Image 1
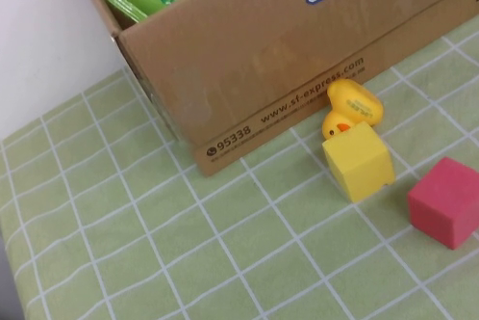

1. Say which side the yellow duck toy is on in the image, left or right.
Right.
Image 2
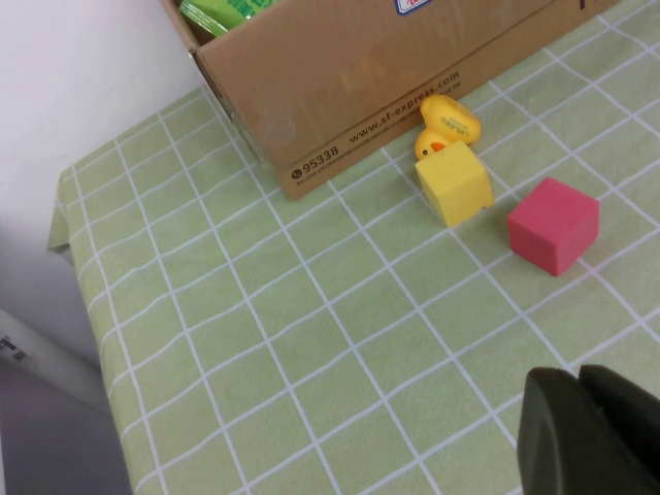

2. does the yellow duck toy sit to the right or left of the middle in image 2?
Right.
